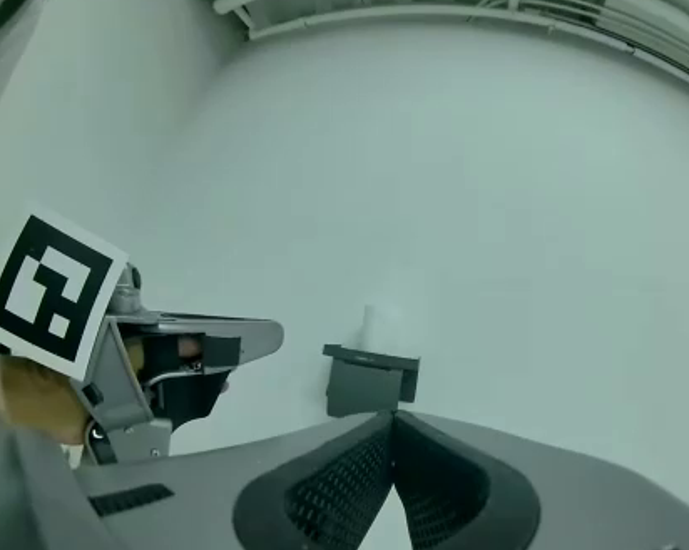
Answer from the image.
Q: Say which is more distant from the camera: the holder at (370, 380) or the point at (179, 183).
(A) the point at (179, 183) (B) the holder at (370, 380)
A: A
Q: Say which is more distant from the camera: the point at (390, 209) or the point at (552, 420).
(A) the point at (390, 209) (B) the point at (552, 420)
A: A
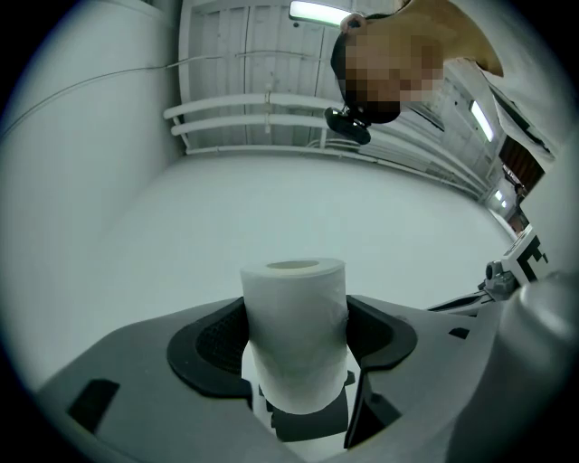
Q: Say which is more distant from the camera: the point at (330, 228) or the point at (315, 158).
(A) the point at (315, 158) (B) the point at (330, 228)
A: A
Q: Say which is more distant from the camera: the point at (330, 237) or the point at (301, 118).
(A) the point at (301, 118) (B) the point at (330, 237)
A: A
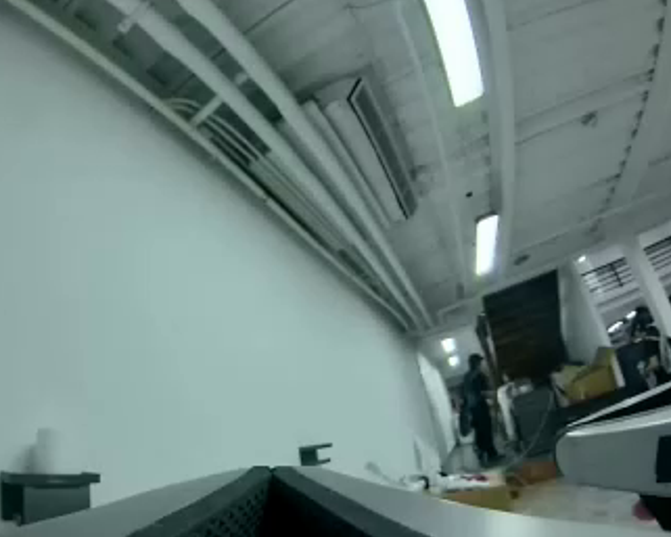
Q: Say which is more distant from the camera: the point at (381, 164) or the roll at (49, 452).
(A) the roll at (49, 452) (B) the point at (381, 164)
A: B
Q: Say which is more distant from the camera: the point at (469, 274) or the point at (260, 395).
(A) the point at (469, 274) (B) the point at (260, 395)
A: A
